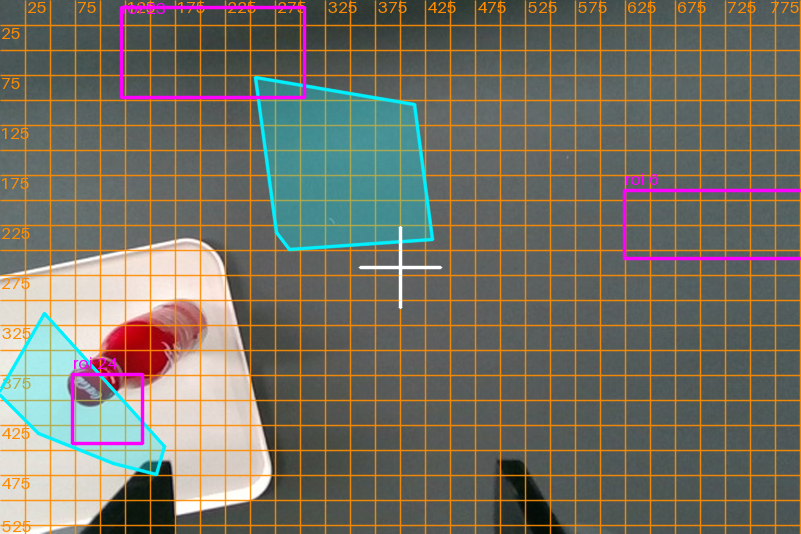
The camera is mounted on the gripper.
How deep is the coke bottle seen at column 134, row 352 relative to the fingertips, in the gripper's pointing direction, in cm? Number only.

23.2

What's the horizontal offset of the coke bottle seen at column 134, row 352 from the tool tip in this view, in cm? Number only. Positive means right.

-15.5

